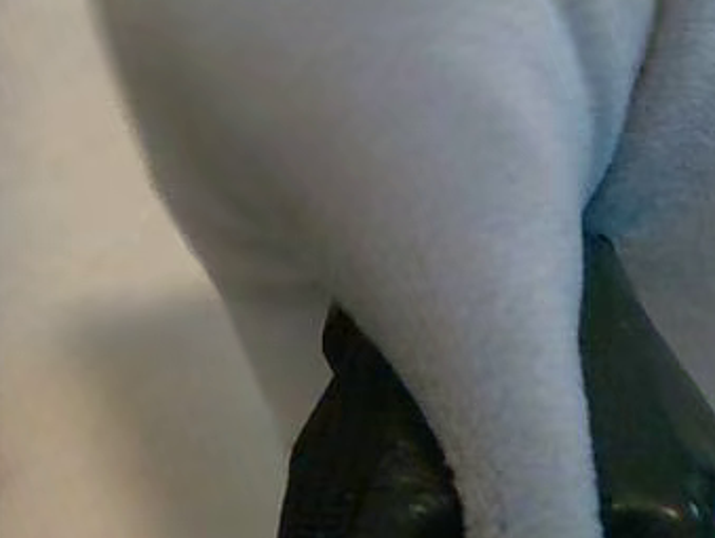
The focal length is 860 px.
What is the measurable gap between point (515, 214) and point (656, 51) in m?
0.037

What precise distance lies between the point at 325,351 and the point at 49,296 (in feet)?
1.371

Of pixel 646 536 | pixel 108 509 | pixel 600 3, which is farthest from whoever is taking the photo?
pixel 108 509

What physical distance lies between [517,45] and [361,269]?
0.022 m

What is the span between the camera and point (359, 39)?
6.7 centimetres

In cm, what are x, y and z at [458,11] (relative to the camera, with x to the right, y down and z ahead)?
(0.8, -2.0, 6.7)

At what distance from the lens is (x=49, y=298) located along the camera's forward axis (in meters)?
0.457

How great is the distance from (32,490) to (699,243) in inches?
13.23

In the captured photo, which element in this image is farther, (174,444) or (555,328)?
(174,444)

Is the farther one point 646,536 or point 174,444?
point 174,444

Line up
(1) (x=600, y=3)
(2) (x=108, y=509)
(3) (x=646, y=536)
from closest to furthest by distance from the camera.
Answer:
(3) (x=646, y=536) < (1) (x=600, y=3) < (2) (x=108, y=509)

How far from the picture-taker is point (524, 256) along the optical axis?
6.2cm

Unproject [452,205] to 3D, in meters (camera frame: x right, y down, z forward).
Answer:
(0.007, -0.005, 0.061)

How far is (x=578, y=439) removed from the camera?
59mm

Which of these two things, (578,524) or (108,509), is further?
(108,509)

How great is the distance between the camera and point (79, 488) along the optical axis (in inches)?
14.55

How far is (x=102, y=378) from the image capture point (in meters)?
0.414

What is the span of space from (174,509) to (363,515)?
318 mm

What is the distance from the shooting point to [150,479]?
0.371 metres

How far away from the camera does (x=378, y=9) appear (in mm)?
68

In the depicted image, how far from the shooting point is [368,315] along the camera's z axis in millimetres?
65

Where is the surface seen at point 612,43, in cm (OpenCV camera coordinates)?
(2.4, -2.1, 7.9)
